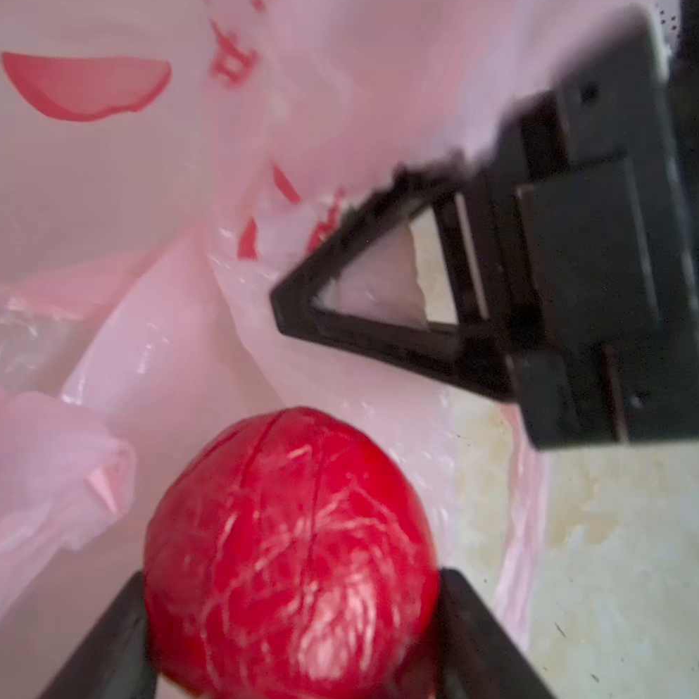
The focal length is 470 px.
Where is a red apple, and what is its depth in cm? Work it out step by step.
Location: (286, 555)
Opposite edges: (176, 480), (403, 670)
Span in the image = sqrt((403 - 176)**2 + (670 - 480)**2) = 296 px
True span ~ 4.7 cm
Distance from the camera = focal length * true span / span in the image = 470 * 4.7 / 296 = 7.5 cm
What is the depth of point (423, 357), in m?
0.135
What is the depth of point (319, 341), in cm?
15.6
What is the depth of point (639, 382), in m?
0.091
